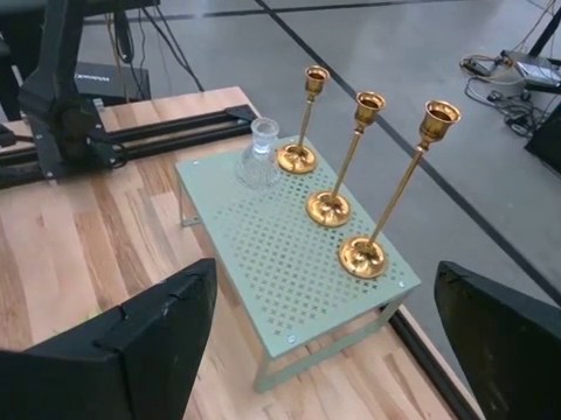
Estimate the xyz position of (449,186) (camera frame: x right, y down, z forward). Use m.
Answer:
(0.983, -0.139, 2.168)

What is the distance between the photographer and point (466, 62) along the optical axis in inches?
125.26

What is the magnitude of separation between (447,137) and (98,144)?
7.565 ft

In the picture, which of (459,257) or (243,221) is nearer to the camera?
(243,221)

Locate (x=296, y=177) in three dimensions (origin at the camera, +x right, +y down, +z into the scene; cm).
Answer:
(2.5, -5.1, 59.8)

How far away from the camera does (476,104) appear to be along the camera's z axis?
280.6 cm

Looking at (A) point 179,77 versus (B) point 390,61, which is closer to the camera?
(A) point 179,77

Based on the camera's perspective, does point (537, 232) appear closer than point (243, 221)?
No

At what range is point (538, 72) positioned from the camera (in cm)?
297.9

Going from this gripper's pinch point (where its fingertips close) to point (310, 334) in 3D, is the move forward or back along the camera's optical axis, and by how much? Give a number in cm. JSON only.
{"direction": "forward", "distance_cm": 32.7}

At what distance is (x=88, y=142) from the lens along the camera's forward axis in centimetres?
71.9

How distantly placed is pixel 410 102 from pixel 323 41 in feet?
3.022

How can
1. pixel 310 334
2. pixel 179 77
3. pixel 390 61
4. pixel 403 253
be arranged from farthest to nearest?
pixel 390 61, pixel 179 77, pixel 403 253, pixel 310 334

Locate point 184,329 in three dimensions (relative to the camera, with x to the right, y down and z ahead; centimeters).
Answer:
(-2.1, 2.6, 8.2)

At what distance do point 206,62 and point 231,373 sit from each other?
2452 mm

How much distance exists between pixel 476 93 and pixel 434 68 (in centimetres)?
40.7

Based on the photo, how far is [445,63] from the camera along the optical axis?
3160 millimetres

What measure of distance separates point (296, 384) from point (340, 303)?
165mm

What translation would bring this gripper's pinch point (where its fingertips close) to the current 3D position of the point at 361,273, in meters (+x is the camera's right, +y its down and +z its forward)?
(0.094, 0.065, 0.386)

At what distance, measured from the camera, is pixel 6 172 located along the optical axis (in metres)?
0.671

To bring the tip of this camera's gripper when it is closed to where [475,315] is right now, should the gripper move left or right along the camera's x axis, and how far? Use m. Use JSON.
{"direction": "right", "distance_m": 0.030}

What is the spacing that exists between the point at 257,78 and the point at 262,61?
0.234 metres

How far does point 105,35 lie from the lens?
259.8 cm

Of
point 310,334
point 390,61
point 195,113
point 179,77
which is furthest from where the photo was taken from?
point 390,61

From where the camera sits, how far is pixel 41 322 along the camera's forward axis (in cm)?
54.3

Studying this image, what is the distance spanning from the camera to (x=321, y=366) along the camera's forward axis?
56.5cm

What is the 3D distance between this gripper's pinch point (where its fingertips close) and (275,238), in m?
0.409
